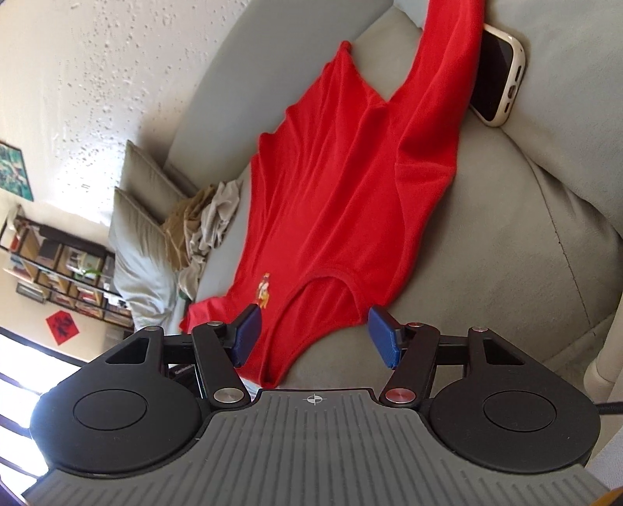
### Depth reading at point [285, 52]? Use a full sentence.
The camera sees point [285, 52] at a depth of 54.7 cm.

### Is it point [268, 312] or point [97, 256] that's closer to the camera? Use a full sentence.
Of the two, point [268, 312] and point [97, 256], the one nearest the camera is point [268, 312].

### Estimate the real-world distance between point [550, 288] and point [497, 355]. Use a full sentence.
The direct distance between point [550, 288] and point [497, 355] works out to 9.2 cm.

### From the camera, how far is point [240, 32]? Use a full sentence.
The camera depth at point [240, 32] is 53.4 cm.

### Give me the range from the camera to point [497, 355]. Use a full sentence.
Along the camera's viewing axis, point [497, 355] is 7.3 cm out.

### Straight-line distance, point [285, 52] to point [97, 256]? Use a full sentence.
The distance of point [285, 52] from point [97, 256] is about 192.6 cm.

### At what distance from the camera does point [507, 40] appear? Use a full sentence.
The distance between the lens and point [507, 40] is 13.8 cm.

